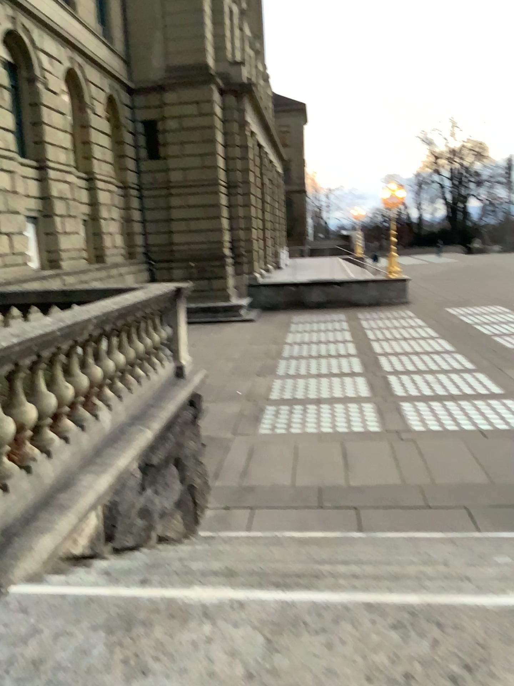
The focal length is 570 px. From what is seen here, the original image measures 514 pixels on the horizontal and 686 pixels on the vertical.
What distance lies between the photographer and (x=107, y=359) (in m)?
4.78

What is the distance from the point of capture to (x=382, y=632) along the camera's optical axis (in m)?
2.22

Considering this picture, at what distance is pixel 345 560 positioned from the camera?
388 cm

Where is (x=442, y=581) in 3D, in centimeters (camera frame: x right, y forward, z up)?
(110, 337, -146)

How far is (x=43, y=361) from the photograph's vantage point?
3668 mm

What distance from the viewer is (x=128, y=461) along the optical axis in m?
4.43

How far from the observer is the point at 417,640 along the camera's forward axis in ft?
7.11

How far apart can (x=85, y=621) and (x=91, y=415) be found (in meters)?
2.18

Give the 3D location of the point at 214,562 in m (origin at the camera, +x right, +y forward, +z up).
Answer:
(-0.28, 3.81, -1.52)

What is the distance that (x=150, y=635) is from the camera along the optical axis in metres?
2.29

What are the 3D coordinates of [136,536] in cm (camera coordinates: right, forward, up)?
(-95, 454, -160)

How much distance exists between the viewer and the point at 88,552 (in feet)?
12.2

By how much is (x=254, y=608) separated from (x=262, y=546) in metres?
1.90

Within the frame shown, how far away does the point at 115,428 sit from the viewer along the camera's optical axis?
466 cm

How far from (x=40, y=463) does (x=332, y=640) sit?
2.19 m
